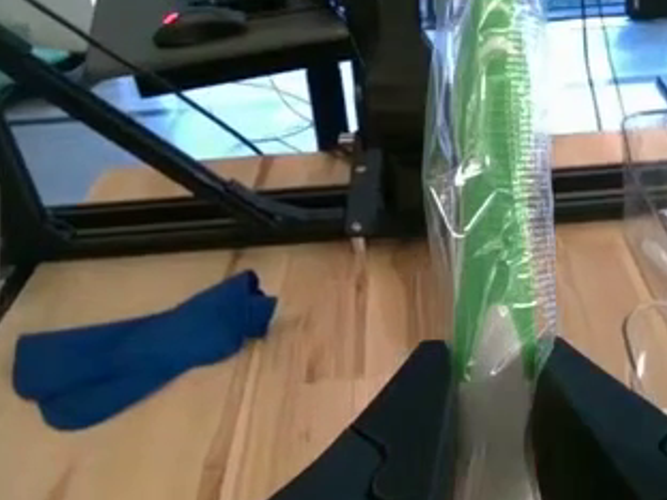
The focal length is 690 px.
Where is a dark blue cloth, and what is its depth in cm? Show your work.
Location: (142, 351)
Endpoints: (15, 392), (270, 319)
Apparent size = √((270 - 15)² + (392 - 319)²) = 265 px
Physical size ≈ 19.4 cm
Depth = focal length · physical size / apparent size = 690 · 19.4 / 265 = 50.5 cm
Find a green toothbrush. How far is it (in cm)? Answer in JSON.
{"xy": [488, 161], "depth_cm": 8.9}
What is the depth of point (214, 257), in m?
0.65
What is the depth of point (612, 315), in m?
0.55
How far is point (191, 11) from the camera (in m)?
0.99
